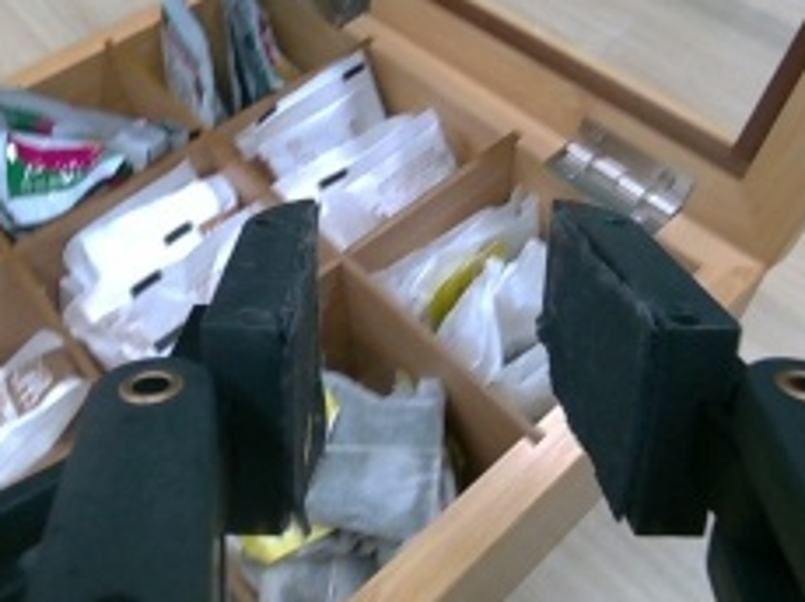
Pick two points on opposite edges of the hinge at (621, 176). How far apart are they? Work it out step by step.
Real size ≈ 3.7 cm
Edge pixels: (568, 146), (677, 209)
Size in the image = √((677 − 568)² + (209 − 146)²) = 126 px
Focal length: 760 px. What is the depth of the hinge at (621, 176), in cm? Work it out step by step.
Depth = focal length × real size / size in the image = 760 × 3.7 / 126 = 22.3 cm
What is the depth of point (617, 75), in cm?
22.7
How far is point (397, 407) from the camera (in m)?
0.190
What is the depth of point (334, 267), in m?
0.208
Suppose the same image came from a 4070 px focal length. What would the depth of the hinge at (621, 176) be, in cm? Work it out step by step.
Depth = focal length × real size / size in the image = 4070 × 3.7 / 126 = 119.5 cm
